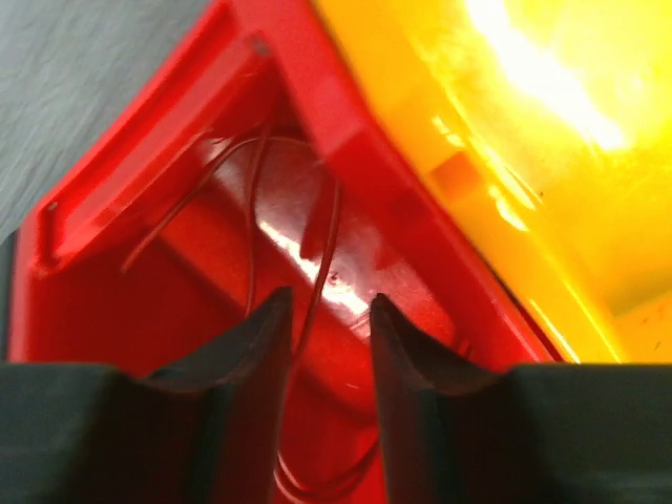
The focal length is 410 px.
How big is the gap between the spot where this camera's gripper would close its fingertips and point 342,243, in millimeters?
24

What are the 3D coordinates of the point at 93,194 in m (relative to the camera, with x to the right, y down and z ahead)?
(-0.073, -0.017, 0.122)

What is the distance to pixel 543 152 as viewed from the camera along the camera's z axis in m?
0.137

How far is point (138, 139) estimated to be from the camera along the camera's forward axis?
11.4 centimetres

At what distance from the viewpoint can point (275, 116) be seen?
0.454 feet

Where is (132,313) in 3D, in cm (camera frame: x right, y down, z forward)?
(-7.3, 2.2, 14.5)

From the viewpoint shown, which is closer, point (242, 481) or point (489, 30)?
point (242, 481)

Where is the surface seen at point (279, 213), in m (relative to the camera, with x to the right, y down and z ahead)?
(-0.022, -0.014, 0.157)

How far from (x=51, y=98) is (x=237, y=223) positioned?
80 millimetres

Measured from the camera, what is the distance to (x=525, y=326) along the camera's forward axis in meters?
0.085

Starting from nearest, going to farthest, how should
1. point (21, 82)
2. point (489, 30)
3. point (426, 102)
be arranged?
point (426, 102) < point (489, 30) < point (21, 82)

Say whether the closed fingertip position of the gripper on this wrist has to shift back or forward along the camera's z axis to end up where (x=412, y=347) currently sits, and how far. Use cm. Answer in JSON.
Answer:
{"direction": "back", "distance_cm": 5.6}

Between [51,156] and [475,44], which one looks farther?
[51,156]

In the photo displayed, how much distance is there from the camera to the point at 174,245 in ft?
0.547

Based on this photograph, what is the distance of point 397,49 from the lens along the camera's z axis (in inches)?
2.81

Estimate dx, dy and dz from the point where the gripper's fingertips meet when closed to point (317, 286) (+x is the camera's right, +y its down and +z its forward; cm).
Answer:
(-0.5, -0.4, 2.1)

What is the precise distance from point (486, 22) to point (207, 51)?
8.1 centimetres

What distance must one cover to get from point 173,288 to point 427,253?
0.118 meters

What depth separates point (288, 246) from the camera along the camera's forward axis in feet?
0.537

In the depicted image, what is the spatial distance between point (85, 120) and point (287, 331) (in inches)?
4.24

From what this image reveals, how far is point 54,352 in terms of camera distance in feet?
0.389

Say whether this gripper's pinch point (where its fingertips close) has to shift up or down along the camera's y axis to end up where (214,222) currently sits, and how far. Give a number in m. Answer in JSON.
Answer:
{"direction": "up", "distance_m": 0.030}

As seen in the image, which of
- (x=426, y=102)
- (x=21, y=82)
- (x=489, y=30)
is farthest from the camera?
(x=21, y=82)

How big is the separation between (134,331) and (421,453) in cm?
11.5

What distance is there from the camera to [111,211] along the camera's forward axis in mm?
119

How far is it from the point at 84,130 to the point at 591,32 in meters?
0.173

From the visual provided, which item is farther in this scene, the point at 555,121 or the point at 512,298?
the point at 555,121
